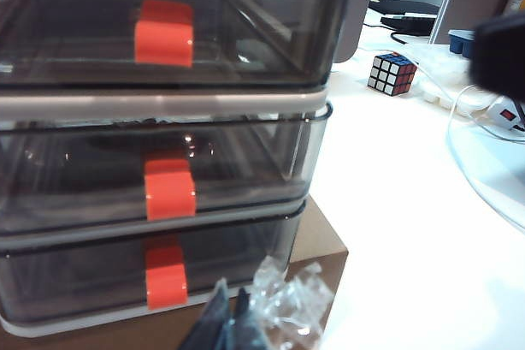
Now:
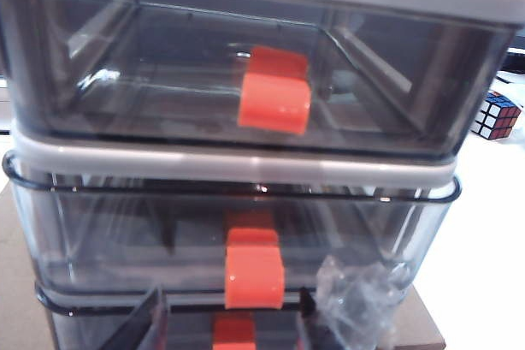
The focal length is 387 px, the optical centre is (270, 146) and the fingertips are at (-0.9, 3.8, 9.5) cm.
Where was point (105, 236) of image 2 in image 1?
[33, 190]
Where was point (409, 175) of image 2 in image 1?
[292, 101]
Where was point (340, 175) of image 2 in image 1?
[234, 105]
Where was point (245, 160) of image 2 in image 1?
[150, 98]
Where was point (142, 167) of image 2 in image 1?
[55, 110]
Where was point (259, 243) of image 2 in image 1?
[172, 170]
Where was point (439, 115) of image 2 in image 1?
[311, 51]
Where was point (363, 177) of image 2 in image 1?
[254, 106]
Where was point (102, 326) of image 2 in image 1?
[41, 264]
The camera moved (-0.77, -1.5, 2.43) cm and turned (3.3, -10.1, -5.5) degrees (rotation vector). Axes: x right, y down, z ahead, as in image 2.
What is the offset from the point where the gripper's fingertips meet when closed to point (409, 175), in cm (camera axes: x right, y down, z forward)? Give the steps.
Same point in image 1: (292, 101)
Lens distortion: small
Without the rotation = (292, 101) rotated by (-3.3, 10.1, 5.5) degrees = (365, 128)
Disparity in y = 128 − 175 = -47 px
Pixels from centre = 128 − 146 = -18 px
Depth = (focal length × move down − pixels from centre × move ahead) / disparity = (387 × (-1.5) − (-18) × 2.43) / (-47) = (-580.5 − (-43.74)) / (-47) = -536.76 / (-47) = 11.4 cm
Right of the camera = (x − centre x) × depth / focal length = (409 − 270) × 11.4 / 387 = 4.1 cm
Down from the camera = (y − centre y) × depth / focal length = (175 − 146) × 11.4 / 387 = 0.9 cm
Offset = (right, down, depth) − fingertips = (4.1, 0.9, 11.4) − (-0.9, 3.8, 9.5) = (5.0, -2.9, 1.9) cm
Is that point where the fingertips would close? no
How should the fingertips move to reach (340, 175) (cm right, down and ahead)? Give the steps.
Same point in image 1: (234, 105)
Lens distortion: small
Without the rotation = (234, 105) rotated by (-3.3, 10.1, 5.5) degrees = (305, 127)
Disparity in y = 127 − 175 = -48 px
Pixels from centre = 127 − 146 = -19 px
Depth = (focal length × move down − pixels from centre × move ahead) / disparity = (387 × (-1.5) − (-19) × 2.43) / (-48) = (-580.5 − (-46.17)) / (-48) = -534.33 / (-48) = 11.1 cm
Right of the camera = (x − centre x) × depth / focal length = (340 − 270) × 11.1 / 387 = 2.0 cm
Down from the camera = (y − centre y) × depth / focal length = (175 − 146) × 11.1 / 387 = 0.8 cm
Offset = (right, down, depth) − fingertips = (2.0, 0.8, 11.1) − (-0.9, 3.8, 9.5) = (2.9, -3.0, 1.6) cm
Is that point where the fingertips would close? no
